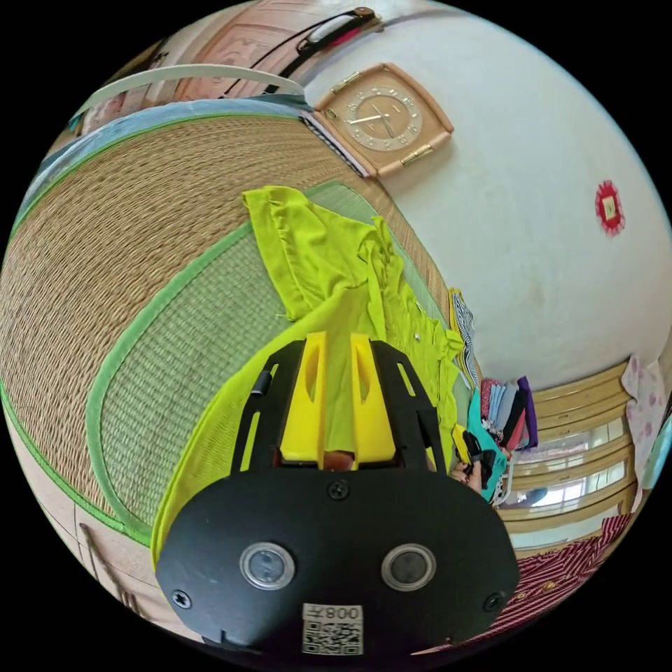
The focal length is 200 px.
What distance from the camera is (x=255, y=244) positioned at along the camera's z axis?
0.725 ft

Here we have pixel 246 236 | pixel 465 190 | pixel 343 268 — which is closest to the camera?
pixel 246 236

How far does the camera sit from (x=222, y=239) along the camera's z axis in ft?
0.618

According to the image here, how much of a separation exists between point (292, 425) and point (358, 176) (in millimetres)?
750

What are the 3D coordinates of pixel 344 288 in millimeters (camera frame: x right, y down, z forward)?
(9, -81, 286)

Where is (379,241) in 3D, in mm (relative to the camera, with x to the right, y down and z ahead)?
(93, -223, 397)

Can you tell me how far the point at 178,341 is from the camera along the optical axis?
0.461ft

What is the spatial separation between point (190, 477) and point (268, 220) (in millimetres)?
307

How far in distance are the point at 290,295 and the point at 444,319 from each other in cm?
72.9

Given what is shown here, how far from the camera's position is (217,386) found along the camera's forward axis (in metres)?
0.158

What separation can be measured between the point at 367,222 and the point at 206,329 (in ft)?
1.549

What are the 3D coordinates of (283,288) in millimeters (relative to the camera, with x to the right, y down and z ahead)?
(-68, -66, 233)

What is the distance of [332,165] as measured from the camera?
0.425 metres

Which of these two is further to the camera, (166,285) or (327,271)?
(327,271)

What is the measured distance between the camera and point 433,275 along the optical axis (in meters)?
0.791

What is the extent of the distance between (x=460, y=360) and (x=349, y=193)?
29.84 inches

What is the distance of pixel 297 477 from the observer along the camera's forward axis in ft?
0.162

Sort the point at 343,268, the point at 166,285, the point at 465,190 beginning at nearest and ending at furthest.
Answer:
the point at 166,285 → the point at 343,268 → the point at 465,190

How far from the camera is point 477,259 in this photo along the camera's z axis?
76.3 centimetres

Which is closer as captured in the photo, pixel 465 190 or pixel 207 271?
pixel 207 271

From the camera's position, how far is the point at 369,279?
356 mm

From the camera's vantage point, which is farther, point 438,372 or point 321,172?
point 438,372

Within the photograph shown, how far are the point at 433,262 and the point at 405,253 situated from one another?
36.6 cm
